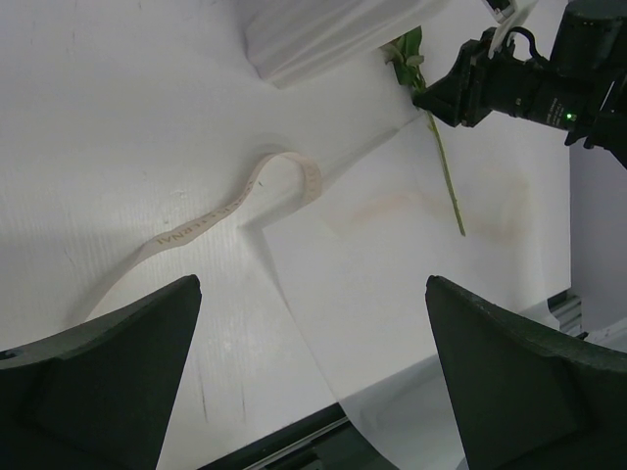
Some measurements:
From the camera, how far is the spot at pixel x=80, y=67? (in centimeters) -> approximately 29.2 cm
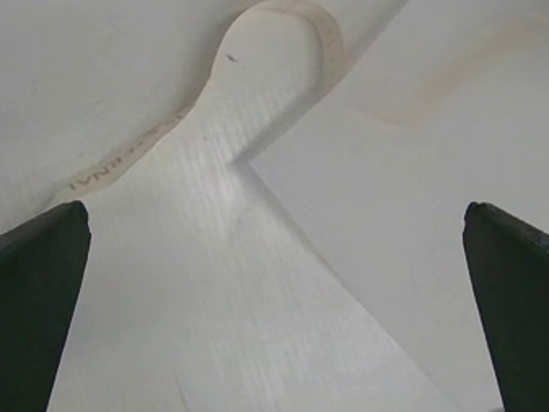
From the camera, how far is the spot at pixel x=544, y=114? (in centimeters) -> approximately 44.5 cm
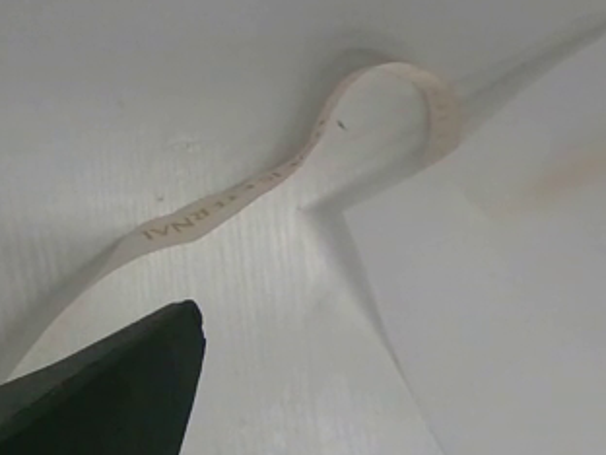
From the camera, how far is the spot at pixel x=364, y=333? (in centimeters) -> approximately 41.5 cm
